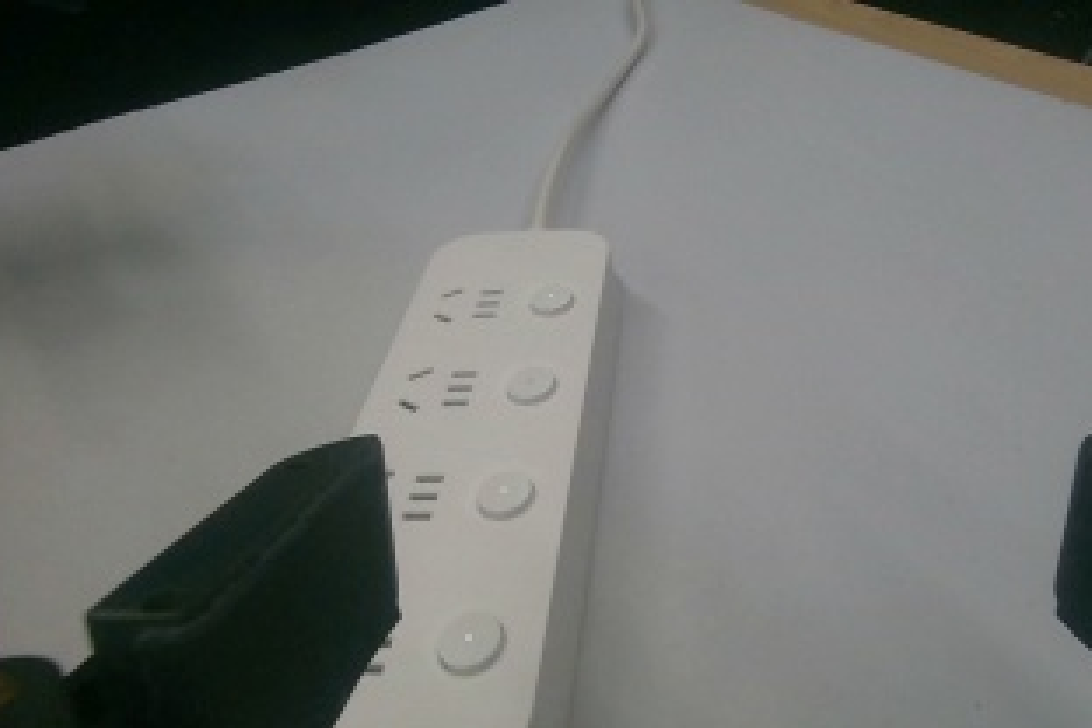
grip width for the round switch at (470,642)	0.6 inches.
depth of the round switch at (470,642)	6.6 inches.
